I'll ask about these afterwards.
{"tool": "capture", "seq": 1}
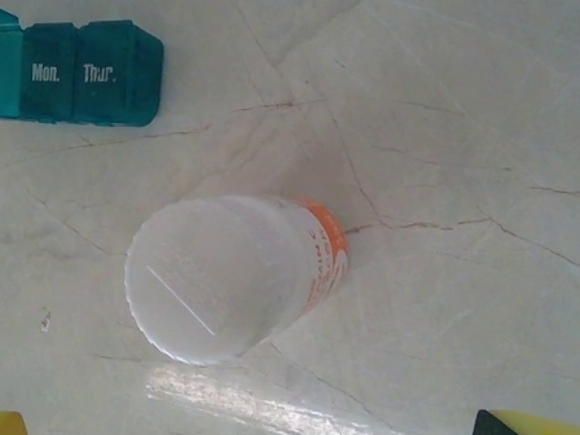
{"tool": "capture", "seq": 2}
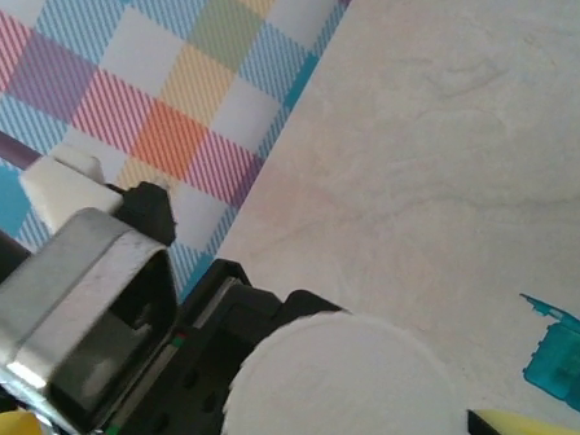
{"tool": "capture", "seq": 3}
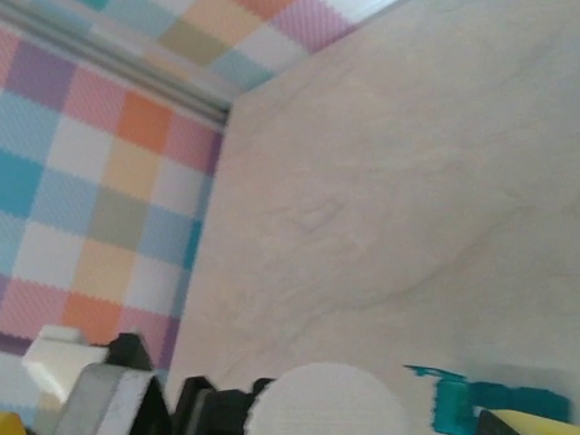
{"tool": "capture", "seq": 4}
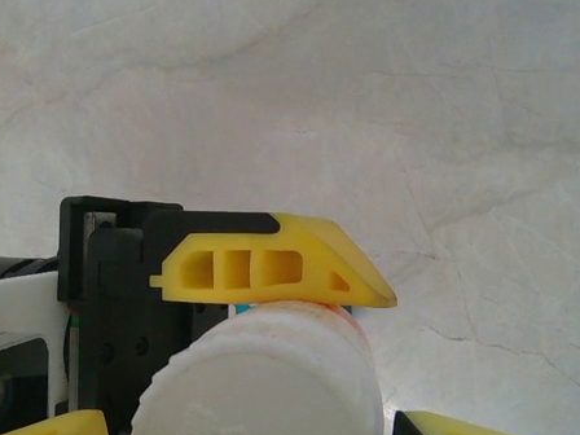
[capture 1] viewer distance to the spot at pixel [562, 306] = 17.2 centimetres.
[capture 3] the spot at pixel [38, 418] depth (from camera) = 69.2 centimetres.
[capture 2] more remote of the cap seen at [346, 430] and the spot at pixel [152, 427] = The spot at pixel [152, 427].
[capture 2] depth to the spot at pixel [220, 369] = 16.6 centimetres.
